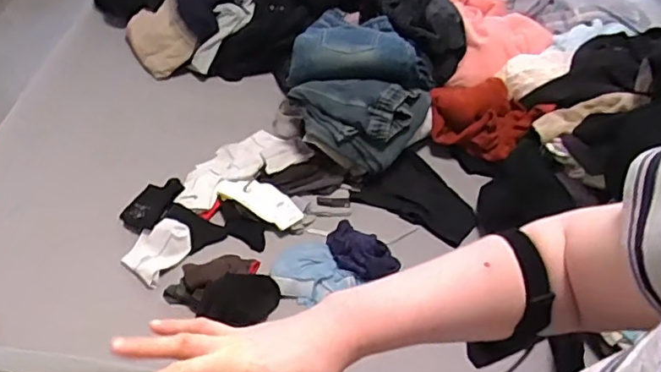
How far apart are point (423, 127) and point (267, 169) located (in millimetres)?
387

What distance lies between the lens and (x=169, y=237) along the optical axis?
115.8 cm

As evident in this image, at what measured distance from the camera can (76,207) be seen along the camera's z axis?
1.231 meters

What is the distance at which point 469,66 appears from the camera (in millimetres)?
1478

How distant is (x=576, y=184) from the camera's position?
123.3cm

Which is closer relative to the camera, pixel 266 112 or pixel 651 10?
pixel 266 112

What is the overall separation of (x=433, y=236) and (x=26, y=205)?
902mm

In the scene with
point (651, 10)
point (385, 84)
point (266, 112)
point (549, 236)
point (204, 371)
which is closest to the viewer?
point (204, 371)

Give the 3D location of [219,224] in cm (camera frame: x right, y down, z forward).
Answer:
(-24.7, 8.6, 122.3)

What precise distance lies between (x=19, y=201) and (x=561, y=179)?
1187mm

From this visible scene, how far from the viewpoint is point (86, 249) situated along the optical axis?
115.3cm

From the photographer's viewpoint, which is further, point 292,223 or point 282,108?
point 282,108

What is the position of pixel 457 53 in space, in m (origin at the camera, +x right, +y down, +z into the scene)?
(0.324, -0.338, 1.483)

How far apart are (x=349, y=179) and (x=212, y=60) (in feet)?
1.671

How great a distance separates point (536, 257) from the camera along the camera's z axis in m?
0.458

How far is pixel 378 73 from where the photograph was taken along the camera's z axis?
1310 millimetres

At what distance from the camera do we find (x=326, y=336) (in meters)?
0.399

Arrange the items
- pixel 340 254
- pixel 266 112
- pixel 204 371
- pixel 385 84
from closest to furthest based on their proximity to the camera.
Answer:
pixel 204 371 < pixel 340 254 < pixel 385 84 < pixel 266 112

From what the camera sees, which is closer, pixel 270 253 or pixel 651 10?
pixel 270 253

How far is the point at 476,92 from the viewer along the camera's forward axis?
135.9 cm

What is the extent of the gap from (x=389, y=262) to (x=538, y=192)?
1.244ft

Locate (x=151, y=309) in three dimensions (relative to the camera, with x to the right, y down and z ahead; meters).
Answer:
(-0.351, 0.241, 1.065)

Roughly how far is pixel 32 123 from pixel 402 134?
0.882 m
